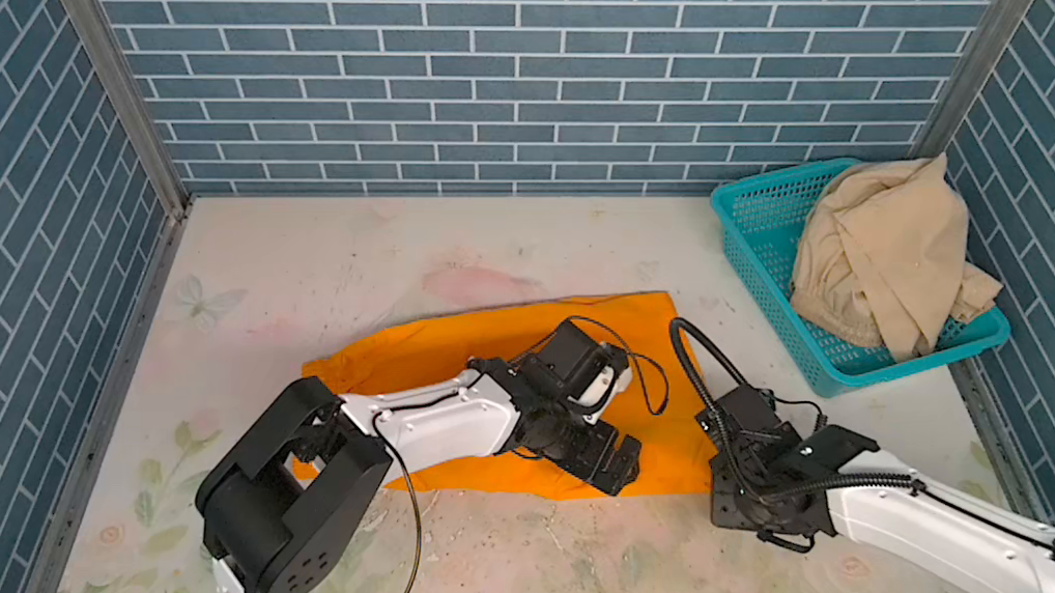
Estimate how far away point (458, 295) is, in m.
1.123
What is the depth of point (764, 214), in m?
1.166
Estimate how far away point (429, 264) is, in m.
1.162
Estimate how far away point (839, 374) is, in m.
0.911
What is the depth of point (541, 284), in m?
1.139
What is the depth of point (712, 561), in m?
0.874
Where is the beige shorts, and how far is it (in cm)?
(883, 250), 102.3 cm
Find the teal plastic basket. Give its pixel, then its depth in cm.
(761, 217), 116.7 cm
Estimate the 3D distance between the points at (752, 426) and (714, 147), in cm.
62.6
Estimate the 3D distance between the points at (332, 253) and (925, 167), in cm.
85.2
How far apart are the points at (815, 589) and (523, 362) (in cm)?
43.0
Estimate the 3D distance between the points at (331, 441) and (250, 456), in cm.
5.5
